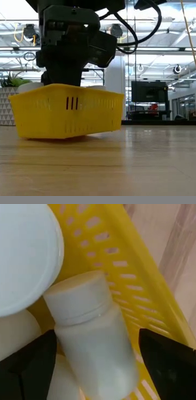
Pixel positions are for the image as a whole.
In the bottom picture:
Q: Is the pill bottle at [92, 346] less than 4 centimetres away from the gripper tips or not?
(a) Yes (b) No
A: a
